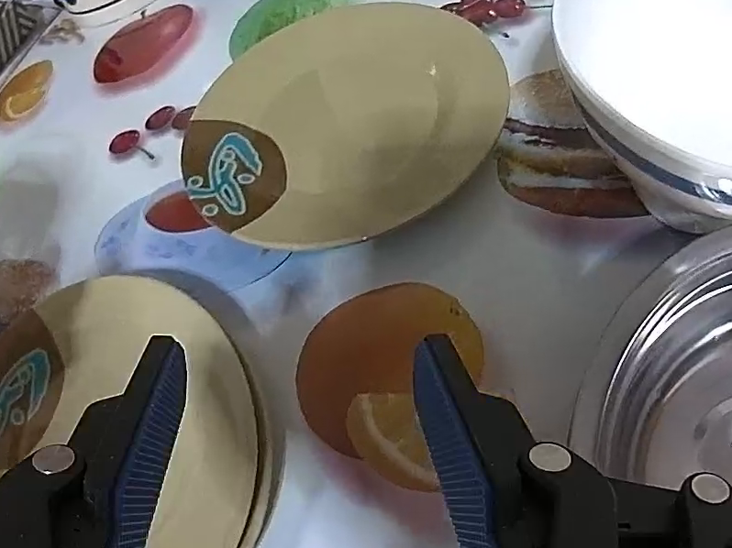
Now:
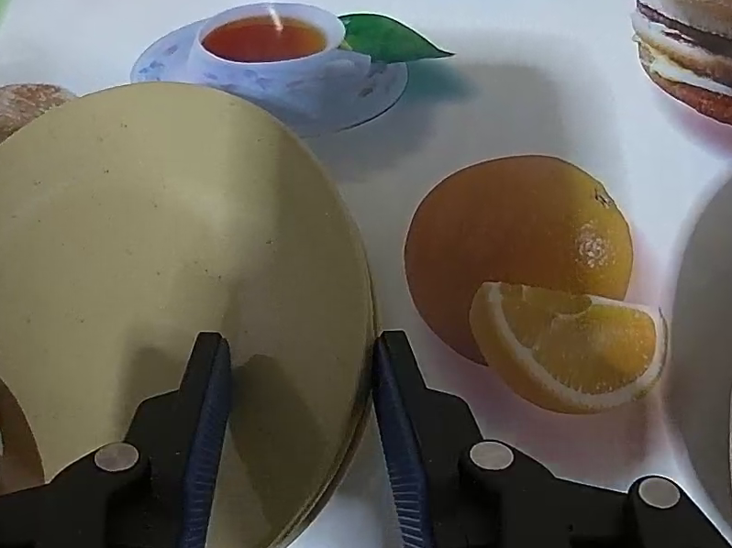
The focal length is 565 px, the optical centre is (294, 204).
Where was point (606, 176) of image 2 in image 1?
[464, 289]
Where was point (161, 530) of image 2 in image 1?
on the gripper
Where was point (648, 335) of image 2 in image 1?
hidden
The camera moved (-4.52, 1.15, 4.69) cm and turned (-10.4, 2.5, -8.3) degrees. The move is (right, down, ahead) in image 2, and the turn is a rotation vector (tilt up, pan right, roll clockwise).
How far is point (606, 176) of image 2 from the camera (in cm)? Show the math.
In image 1: (464, 289)
Lens distortion: too large to triangulate
Depth by eye ≈ 15.0 cm
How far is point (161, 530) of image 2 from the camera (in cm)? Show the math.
In image 1: it moves with the camera, so can't triangulate
Depth by eye ≈ 6.6 cm
